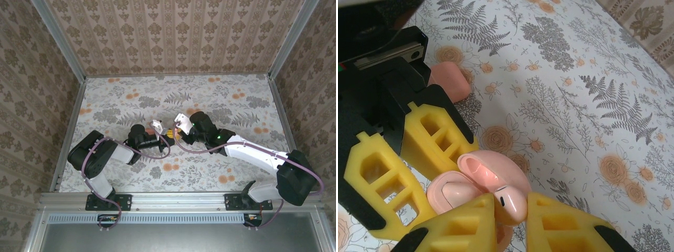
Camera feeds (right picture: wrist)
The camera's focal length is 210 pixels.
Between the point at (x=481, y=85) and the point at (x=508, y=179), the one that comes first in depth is the point at (x=508, y=179).
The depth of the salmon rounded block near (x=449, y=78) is 26.7 cm.
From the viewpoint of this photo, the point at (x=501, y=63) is 32.3 cm away.
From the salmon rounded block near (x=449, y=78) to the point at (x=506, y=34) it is 15.0 cm.
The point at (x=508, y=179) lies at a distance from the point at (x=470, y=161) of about 2.0 cm.
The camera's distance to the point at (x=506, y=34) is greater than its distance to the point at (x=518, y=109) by 5.8 cm.
